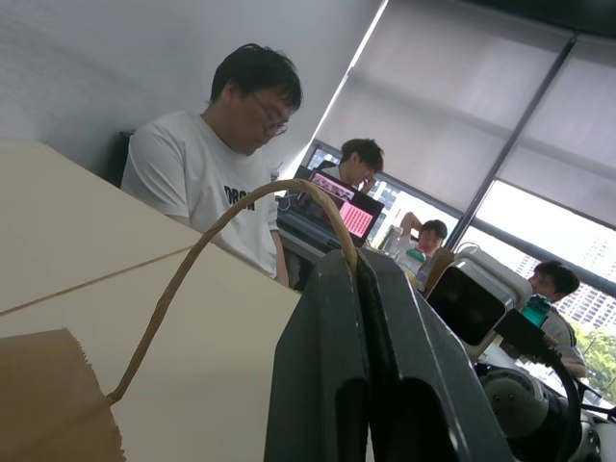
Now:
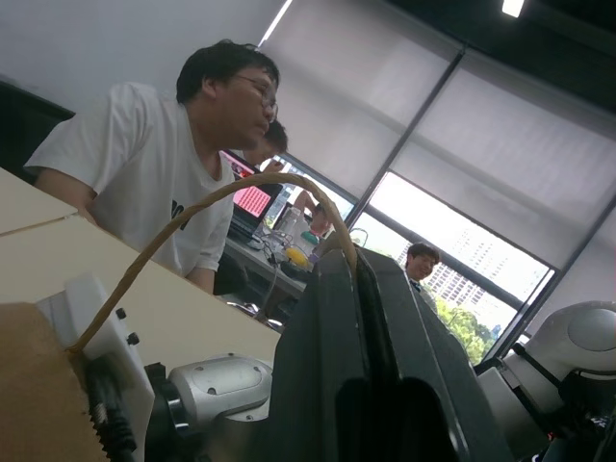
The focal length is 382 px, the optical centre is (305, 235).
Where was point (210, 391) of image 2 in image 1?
hidden
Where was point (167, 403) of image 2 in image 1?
hidden
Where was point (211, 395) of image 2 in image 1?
hidden
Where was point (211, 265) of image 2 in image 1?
hidden
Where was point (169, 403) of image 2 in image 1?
hidden
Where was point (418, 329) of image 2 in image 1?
on the gripper
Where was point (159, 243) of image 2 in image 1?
moved
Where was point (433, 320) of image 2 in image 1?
on the gripper
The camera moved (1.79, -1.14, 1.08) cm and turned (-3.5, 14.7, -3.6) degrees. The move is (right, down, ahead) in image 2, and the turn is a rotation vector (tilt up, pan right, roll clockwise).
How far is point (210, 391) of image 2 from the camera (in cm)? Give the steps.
Match in image 1: hidden, so can't triangulate
Estimated depth ≈ 26.2 cm
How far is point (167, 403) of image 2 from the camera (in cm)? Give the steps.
Match in image 1: hidden, so can't triangulate
Estimated depth ≈ 24.9 cm
